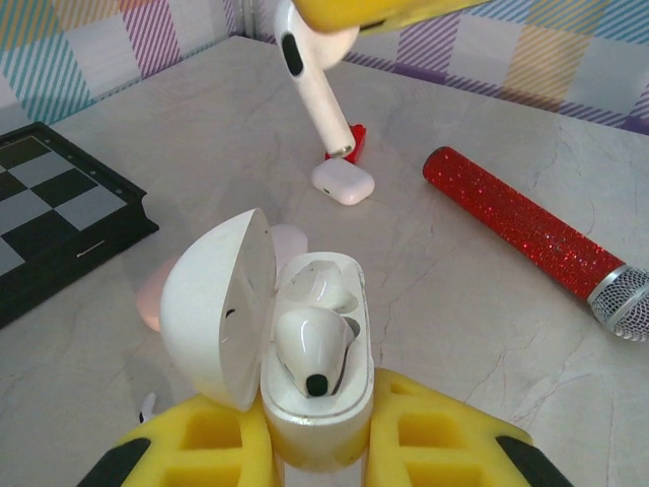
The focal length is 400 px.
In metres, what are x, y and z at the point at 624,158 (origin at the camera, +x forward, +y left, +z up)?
(0.455, -0.353, 0.099)

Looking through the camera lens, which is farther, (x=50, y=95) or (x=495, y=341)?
(x=50, y=95)

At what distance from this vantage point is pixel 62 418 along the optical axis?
0.240 m

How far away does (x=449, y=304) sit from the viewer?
30.6 cm

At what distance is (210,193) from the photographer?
0.394 m

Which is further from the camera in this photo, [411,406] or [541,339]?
[541,339]

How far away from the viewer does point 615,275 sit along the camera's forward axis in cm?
27.5

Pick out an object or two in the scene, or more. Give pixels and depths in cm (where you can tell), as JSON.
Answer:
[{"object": "white charging case", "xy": [317, 402], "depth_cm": 6.3}, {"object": "pink case", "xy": [152, 294]}, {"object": "red glitter microphone", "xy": [527, 228], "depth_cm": 32.3}, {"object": "closed white case", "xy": [344, 183], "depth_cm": 37.8}]

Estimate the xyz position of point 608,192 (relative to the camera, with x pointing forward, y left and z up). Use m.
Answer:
(0.410, -0.302, 0.055)

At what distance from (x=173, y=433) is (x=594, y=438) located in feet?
0.900

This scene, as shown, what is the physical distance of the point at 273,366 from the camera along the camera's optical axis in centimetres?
6.8

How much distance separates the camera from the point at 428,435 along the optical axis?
0.224ft

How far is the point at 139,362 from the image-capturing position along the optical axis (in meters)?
0.267

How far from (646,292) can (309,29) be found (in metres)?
0.292

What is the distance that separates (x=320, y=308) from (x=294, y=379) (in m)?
0.013

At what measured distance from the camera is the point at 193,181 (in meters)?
0.407

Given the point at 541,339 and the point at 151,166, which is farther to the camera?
the point at 151,166

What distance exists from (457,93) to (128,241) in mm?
473
